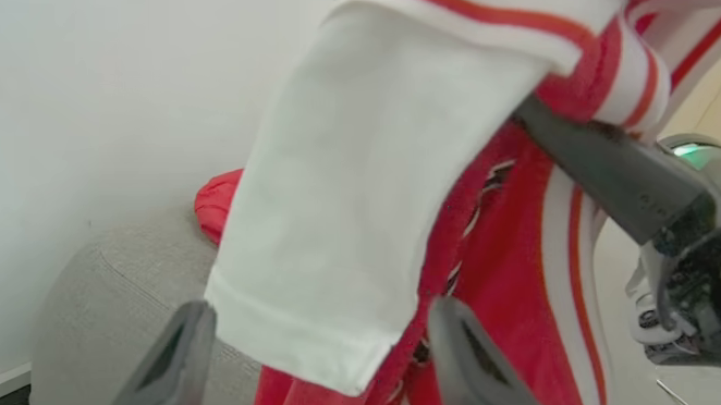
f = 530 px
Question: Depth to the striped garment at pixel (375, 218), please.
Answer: About 16.0 cm.

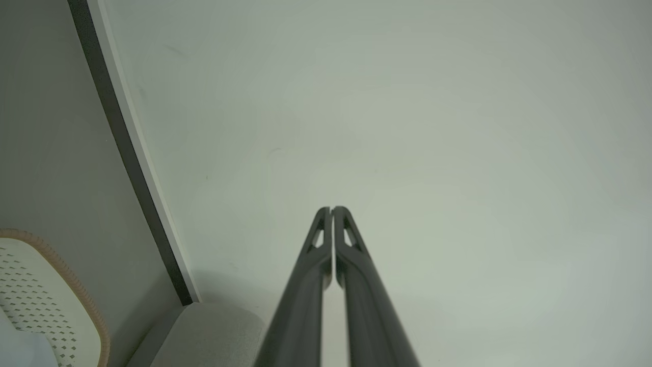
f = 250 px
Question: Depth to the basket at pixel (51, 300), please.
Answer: About 33.8 cm.

